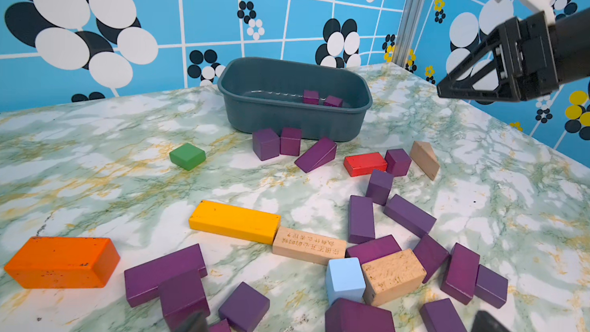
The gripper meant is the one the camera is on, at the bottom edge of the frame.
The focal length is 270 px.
* **the long purple bar at [381, 246] along-axis offset from the gripper tips:** 6.6 inches
* **the light-blue cube left-right offset from the fingertips:** right: 0.4 inches
* **forward gap from the jaw tips along the tool axis to the light-blue cube:** 4.8 inches
* **fingertip-to-long purple brick at [458, 285] distance:** 8.9 inches
* **the long purple bar at [381, 246] sideways correction:** right: 2.1 inches
